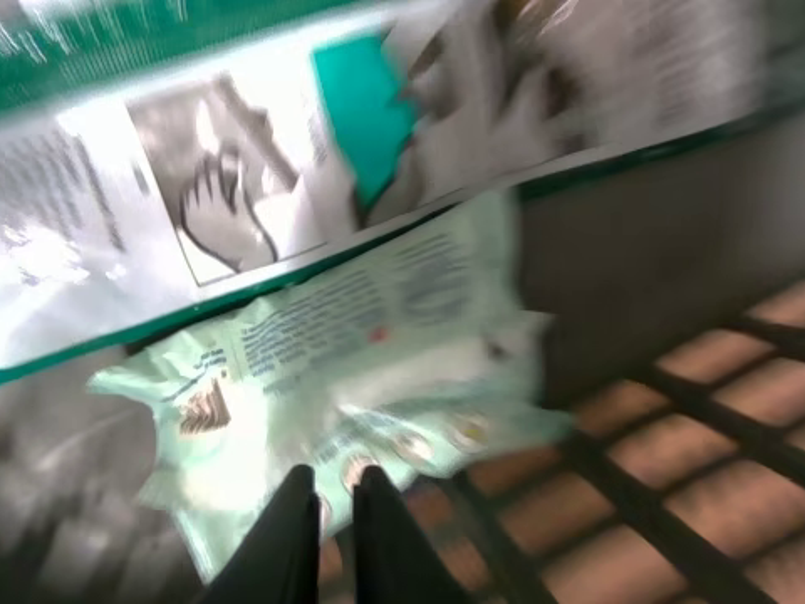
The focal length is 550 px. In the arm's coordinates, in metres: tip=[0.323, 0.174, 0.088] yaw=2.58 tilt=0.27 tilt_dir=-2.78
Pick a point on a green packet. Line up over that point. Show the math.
Green packet: pixel (369, 368)
Where the gripper would land: (290, 367)
Error right in the image ≈ 0.024 m
Error up in the image ≈ -0.002 m
Image right, in the arm's axes = (cos(yaw), sin(yaw)) = (cos(2.58), sin(2.58)) = (-0.846, 0.533)
Image up, in the arm's axes = (-sin(yaw), cos(yaw)) = (-0.533, -0.846)
Move = error right * image right + error up * image up = 0.024 * (-0.846, 0.533) + (-0.002) * (-0.533, -0.846) = (-0.019, 0.014) m
Goal = tip + move = (0.323, 0.174) + (-0.019, 0.014) = (0.304, 0.188) m
Length of the move = sqrt((-0.019)^2 + 0.014^2) = 0.024 m
Lined up to begin with (within 0.02 m)? 0.024 >= 0.02, so no
